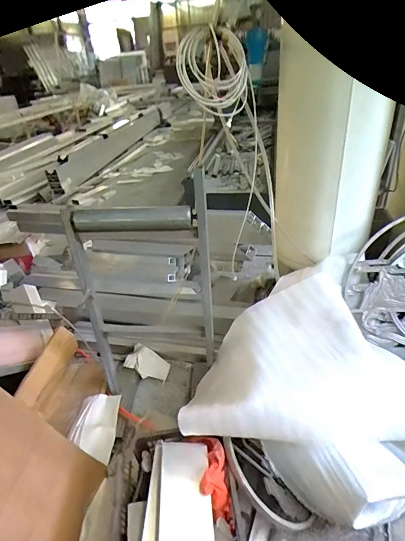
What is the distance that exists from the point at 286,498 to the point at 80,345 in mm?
1266

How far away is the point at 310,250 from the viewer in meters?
1.819

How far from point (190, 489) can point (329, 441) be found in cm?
47.8

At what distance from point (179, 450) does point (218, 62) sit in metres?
1.491

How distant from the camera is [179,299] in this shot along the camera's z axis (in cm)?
190.2

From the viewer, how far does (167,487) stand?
113.0 centimetres

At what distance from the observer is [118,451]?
144.0cm

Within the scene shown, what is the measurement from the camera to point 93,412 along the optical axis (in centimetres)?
153.7

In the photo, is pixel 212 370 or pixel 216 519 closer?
pixel 216 519

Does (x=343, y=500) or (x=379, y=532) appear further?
(x=379, y=532)

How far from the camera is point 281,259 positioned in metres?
1.970

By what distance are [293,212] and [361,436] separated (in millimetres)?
1118

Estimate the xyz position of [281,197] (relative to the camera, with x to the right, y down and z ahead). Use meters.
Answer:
(0.430, -0.396, 1.862)

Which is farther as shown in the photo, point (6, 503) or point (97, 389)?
point (97, 389)

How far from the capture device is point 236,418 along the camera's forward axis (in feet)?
3.542

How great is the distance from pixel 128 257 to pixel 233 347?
1481 mm

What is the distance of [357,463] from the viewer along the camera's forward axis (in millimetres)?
1066

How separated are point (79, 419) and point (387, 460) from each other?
3.981 feet

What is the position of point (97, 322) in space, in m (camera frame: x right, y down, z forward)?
(-0.481, 0.237, 1.579)

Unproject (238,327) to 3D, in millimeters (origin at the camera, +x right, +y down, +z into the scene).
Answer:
(145, 231, 1388)

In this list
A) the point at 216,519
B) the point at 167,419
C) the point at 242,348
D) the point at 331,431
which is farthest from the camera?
the point at 167,419

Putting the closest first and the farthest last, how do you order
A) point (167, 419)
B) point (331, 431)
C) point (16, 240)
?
point (331, 431) < point (167, 419) < point (16, 240)

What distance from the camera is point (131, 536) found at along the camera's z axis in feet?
3.315
